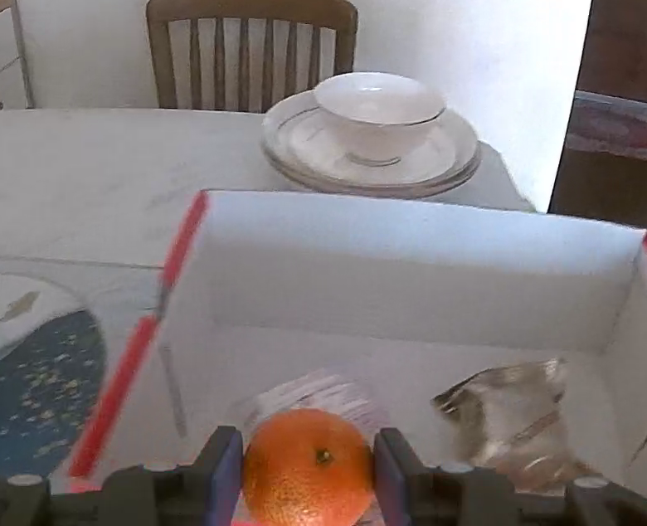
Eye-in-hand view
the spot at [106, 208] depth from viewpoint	54.2 cm
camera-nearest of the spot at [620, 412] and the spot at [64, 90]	the spot at [620, 412]
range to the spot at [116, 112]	70.9 cm
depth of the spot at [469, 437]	31.8 cm
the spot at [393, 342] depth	41.0 cm
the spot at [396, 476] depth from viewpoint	10.7 cm
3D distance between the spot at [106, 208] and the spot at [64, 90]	100.9 cm
